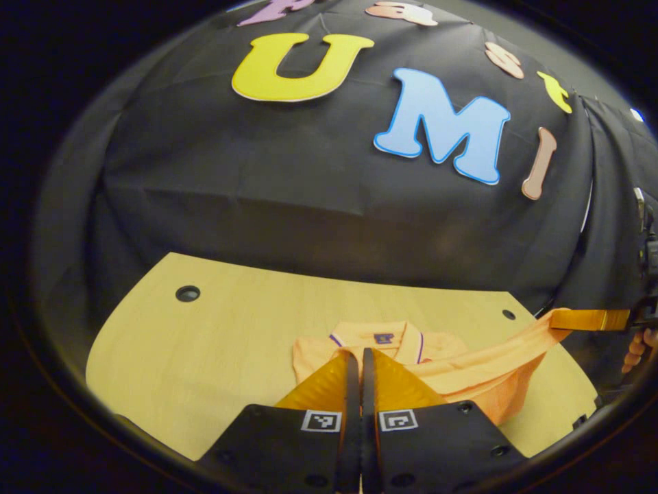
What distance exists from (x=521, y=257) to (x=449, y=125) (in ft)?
2.141

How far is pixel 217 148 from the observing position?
17.90 inches

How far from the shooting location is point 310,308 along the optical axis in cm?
46.6

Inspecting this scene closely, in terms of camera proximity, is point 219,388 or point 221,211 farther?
point 221,211

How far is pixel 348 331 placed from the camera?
395mm

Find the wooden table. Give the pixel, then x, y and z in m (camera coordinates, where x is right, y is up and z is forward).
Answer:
(208, 342), at (-0.224, -0.190, 0.317)

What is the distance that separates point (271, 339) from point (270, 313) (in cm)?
7.6

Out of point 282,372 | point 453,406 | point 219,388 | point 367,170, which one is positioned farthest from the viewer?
point 367,170

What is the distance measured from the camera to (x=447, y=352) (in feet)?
1.124

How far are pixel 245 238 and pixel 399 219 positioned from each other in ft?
1.329

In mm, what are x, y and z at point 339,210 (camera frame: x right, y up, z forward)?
(25, 100, 526)

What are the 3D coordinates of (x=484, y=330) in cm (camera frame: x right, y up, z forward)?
(40.6, -25.4, 43.3)

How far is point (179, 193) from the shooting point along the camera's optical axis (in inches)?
19.23

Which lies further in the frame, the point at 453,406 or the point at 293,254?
the point at 293,254

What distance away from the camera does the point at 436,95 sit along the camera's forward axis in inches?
15.48

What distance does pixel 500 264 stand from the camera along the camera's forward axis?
63.8 cm

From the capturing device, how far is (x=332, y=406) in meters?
0.073

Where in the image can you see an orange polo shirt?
(490, 364)

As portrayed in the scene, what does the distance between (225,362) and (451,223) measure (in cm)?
65.7
